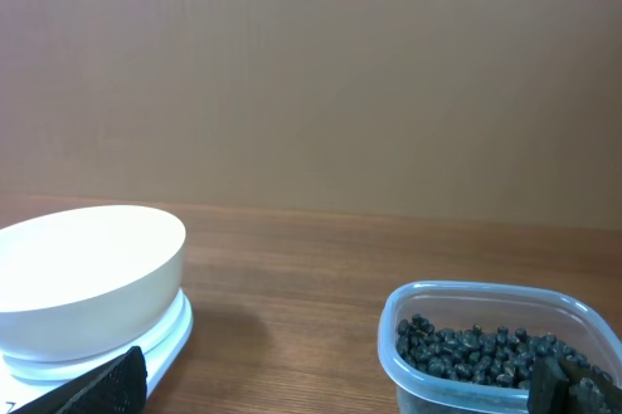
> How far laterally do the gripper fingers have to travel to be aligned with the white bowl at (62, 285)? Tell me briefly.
Roughly 26cm left for the white bowl at (62, 285).
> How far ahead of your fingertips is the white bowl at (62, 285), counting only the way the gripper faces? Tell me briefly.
Around 24cm to go.
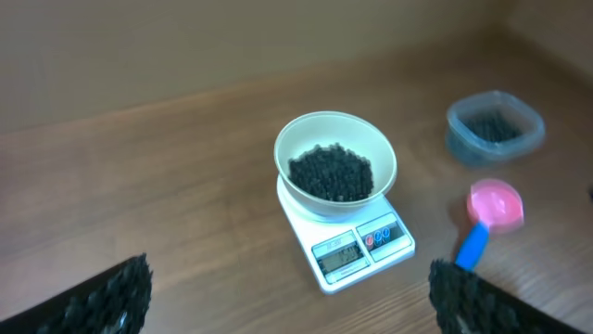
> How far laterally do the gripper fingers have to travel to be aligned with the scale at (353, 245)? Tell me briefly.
Roughly 8cm right for the scale.
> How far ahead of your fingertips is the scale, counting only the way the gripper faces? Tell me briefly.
Around 26cm to go.
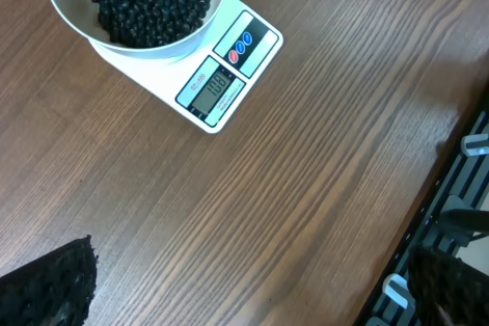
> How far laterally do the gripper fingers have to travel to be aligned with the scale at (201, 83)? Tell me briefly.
Roughly 7cm left for the scale.
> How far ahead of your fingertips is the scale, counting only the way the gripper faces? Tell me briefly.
Around 30cm to go.
